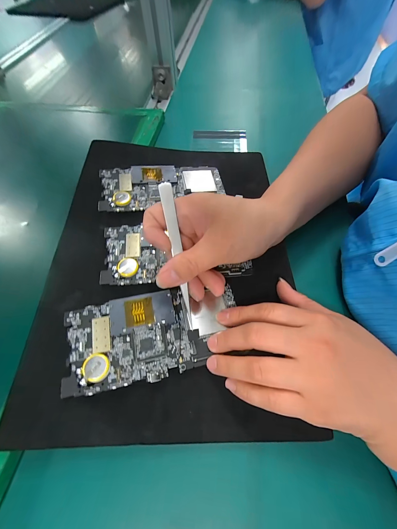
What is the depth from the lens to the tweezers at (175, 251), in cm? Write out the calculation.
Edges: (162, 182), (191, 327)
Physical size parallel to the image plane ≈ 12.3 cm
Size in the image = √((191 - 162)² + (327 - 182)²) = 148 px
Focal length ≈ 220 px
Depth = focal length · physical size / size in the image = 220 · 12.3 / 148 = 18.3 cm
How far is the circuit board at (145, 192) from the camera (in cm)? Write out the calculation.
Edges: (102, 189), (224, 189)
Physical size parallel to the image plane ≈ 15.7 cm
Size in the image = 224 - 102 = 122 px
Depth = focal length · physical size / size in the image = 220 · 15.7 / 122 = 28.3 cm
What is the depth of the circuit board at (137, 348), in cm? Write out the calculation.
Edges: (67, 339), (235, 305)
Physical size parallel to the image plane ≈ 15.2 cm
Size in the image = √((235 - 67)² + (339 - 305)²) = 171 px
Depth = focal length · physical size / size in the image = 220 · 15.2 / 171 = 19.6 cm
